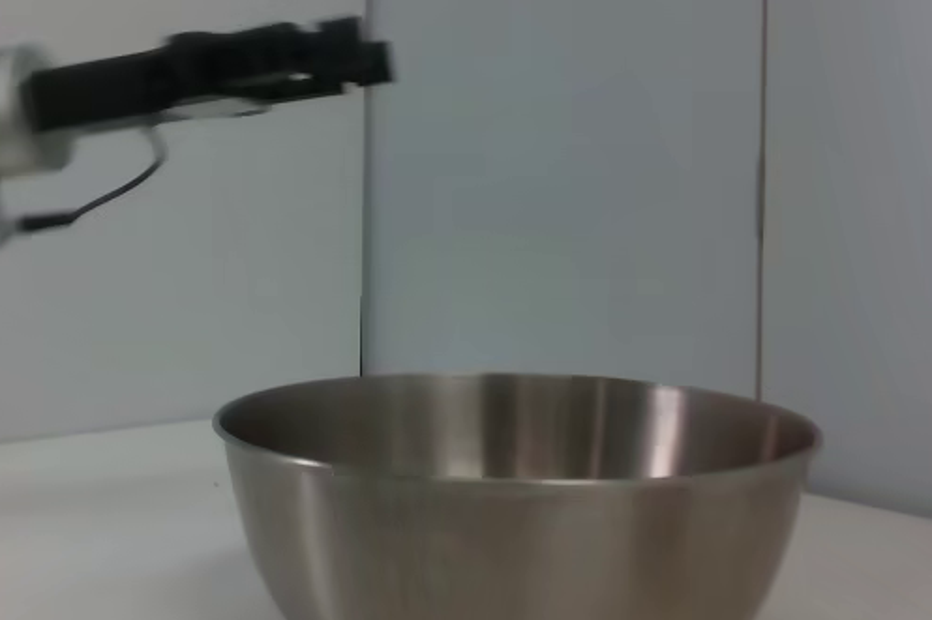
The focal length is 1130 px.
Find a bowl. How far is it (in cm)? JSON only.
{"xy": [484, 542], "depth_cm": 35.6}
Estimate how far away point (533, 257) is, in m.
0.870
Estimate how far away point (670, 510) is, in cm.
35.3
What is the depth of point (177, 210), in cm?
90.1
